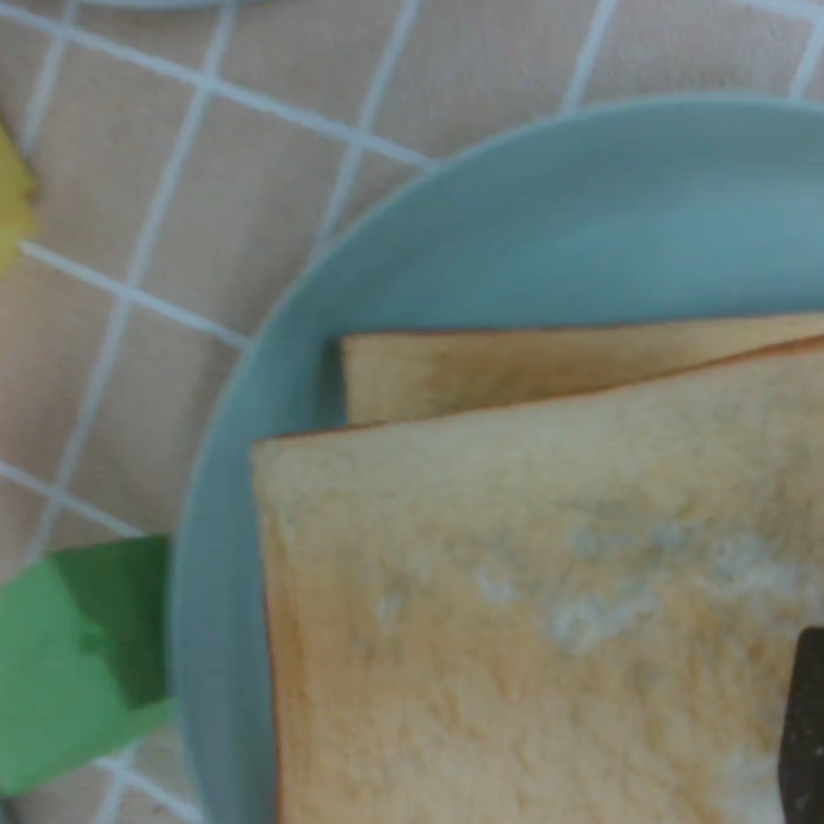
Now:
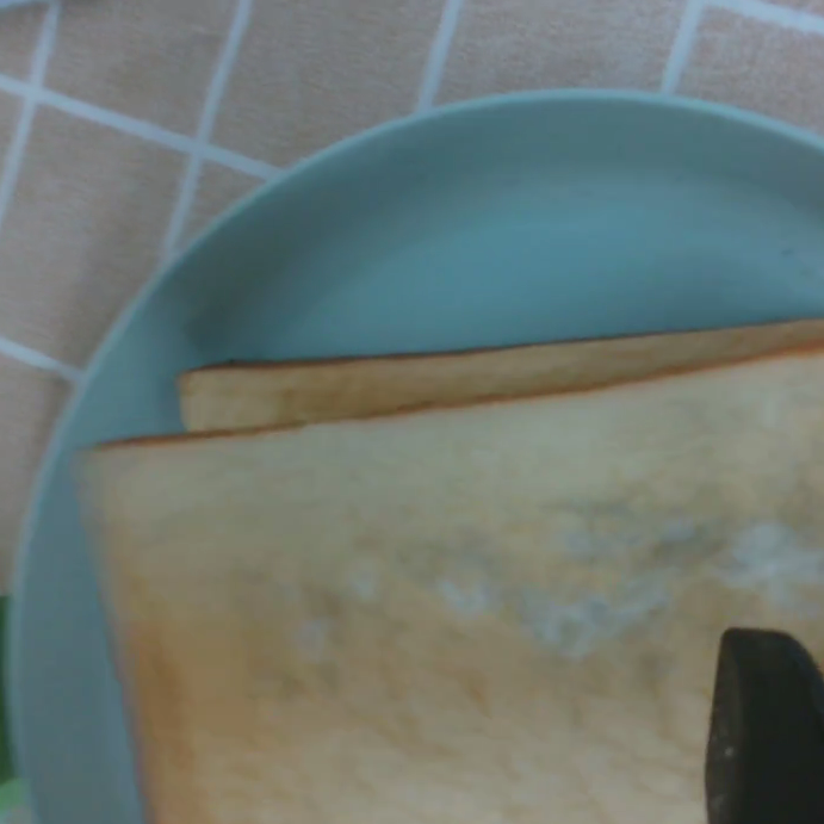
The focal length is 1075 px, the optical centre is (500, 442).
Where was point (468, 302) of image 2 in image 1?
[606, 280]
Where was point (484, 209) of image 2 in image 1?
[631, 195]
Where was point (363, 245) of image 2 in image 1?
[517, 224]
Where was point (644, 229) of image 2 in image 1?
[776, 218]
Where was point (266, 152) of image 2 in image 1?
[420, 143]
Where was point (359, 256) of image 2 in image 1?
[512, 235]
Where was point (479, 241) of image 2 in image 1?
[623, 225]
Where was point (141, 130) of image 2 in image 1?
[304, 120]
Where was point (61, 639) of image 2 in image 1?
[217, 569]
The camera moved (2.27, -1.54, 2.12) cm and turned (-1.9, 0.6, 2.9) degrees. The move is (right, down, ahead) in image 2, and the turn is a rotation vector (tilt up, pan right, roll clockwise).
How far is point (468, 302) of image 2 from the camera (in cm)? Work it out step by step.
In image 1: (606, 280)
Lens distortion: small
Corrected for the turn = (606, 280) rotated by (1.9, -0.6, -2.9) degrees = (586, 239)
Shift in x = 586 - 468 = 118 px
Pixels from centre = 586 - 500 = 86 px
Depth = (focal length * move right - pixels from centre * move ahead) / shift = (1075 * 2.27 - 86 * 2.12) / 118 = (2440.25 - 182.32) / 118 = 2257.93 / 118 = 19.1 cm
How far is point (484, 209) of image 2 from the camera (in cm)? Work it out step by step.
In image 1: (631, 195)
Lens distortion: small
Corrected for the turn = (631, 195) rotated by (1.9, -0.6, -2.9) degrees = (607, 151)
Shift in x = 607 - 484 = 123 px
Pixels from centre = 607 - 500 = 107 px
Depth = (focal length * move right - pixels from centre * move ahead) / shift = (1075 * 2.27 - 107 * 2.12) / 123 = (2440.25 - 226.84) / 123 = 2213.41 / 123 = 18.0 cm
